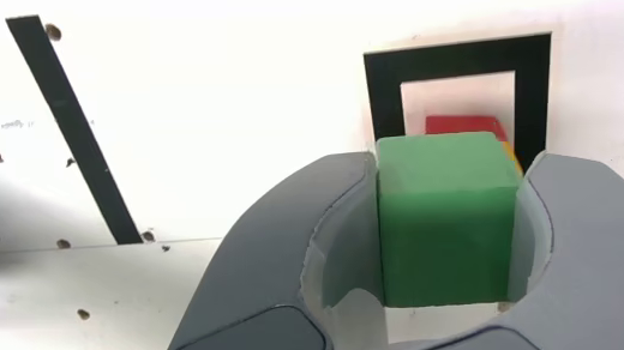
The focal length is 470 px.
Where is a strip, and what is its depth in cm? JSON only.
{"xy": [75, 128], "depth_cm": 28.2}
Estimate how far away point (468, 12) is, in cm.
23.6
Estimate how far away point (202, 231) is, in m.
0.31
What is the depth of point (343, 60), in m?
0.25
